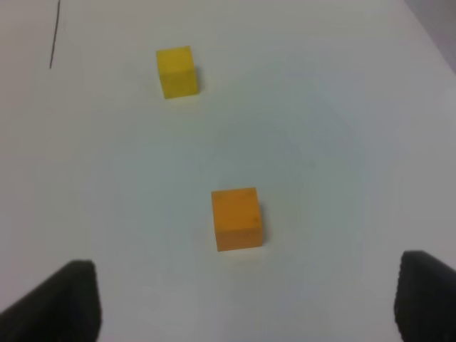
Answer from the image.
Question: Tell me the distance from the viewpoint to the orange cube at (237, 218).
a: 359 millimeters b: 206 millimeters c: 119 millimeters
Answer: a

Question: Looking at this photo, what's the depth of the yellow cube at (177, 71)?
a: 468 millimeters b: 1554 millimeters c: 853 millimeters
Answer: a

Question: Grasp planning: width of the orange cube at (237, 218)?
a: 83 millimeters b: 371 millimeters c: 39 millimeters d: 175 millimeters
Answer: c

